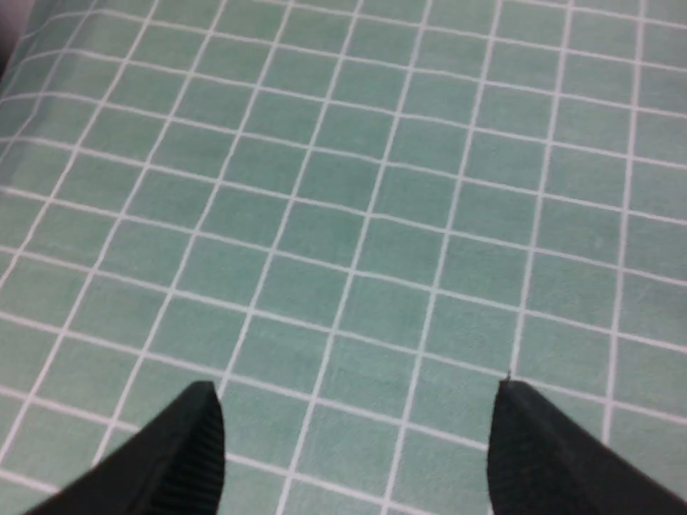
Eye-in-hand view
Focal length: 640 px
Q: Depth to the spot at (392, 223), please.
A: It's about 38.2 cm away.
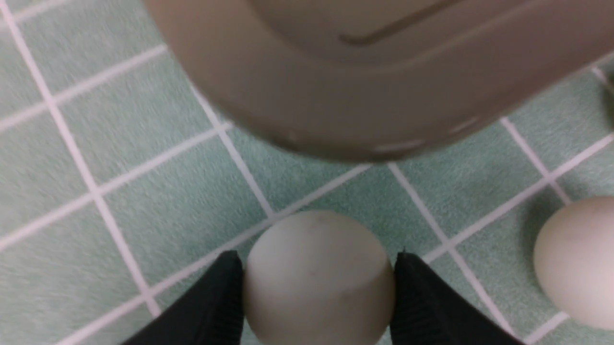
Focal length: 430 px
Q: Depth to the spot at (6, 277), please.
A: It's about 14.0 cm away.
